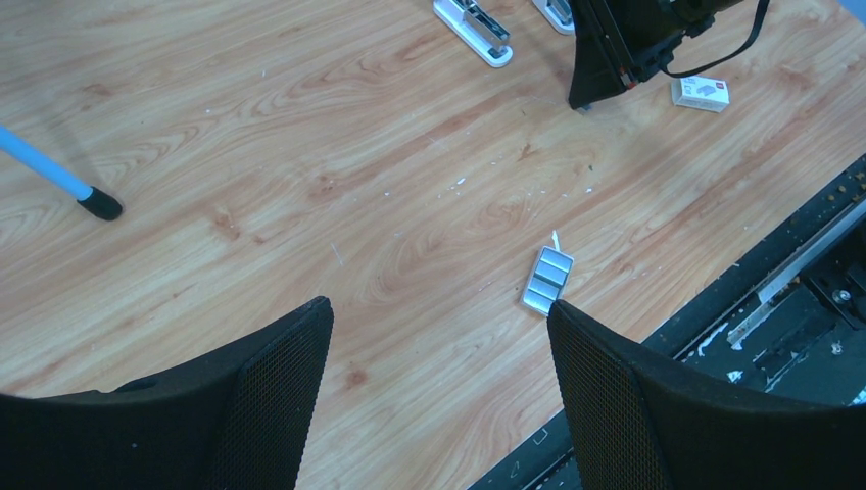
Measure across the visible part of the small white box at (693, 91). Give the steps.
True span ≈ 6.0 cm
Endpoints: (671, 88), (728, 97)
Apparent span = sqrt((728 - 671)^2 + (97 - 88)^2) = 58 px
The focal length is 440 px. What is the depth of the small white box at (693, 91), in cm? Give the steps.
Depth = focal length * true span / apparent span = 440 * 6.0 / 58 = 45.5 cm
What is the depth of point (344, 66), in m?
0.440
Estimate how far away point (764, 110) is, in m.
0.491
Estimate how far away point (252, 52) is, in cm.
43.1
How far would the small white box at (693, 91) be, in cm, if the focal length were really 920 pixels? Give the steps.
Depth = focal length * true span / apparent span = 920 * 6.0 / 58 = 95.2 cm
